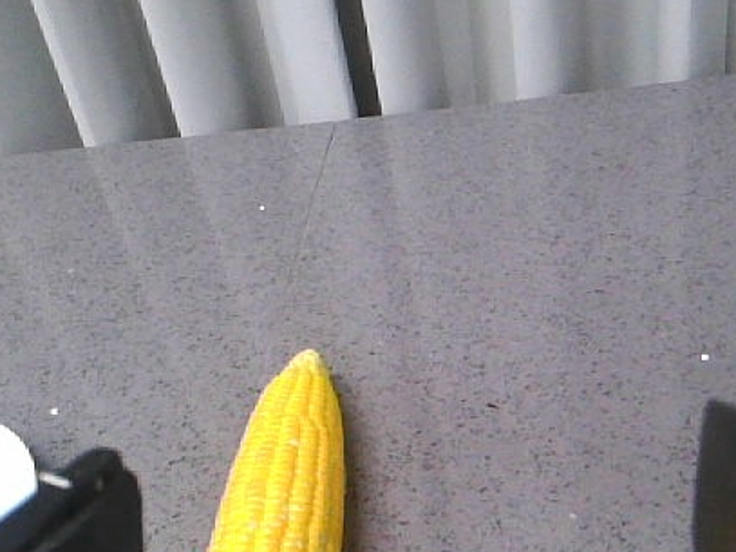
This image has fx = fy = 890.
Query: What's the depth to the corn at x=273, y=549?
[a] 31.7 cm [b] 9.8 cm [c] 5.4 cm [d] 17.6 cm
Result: [a] 31.7 cm
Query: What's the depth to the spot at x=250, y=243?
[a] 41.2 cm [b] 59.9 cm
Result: [b] 59.9 cm
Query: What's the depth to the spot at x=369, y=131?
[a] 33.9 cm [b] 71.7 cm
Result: [b] 71.7 cm
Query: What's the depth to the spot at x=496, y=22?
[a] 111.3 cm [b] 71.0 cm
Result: [b] 71.0 cm
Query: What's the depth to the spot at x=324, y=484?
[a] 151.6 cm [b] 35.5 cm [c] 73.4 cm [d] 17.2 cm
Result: [b] 35.5 cm
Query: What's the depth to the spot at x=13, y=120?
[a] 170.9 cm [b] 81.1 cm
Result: [b] 81.1 cm
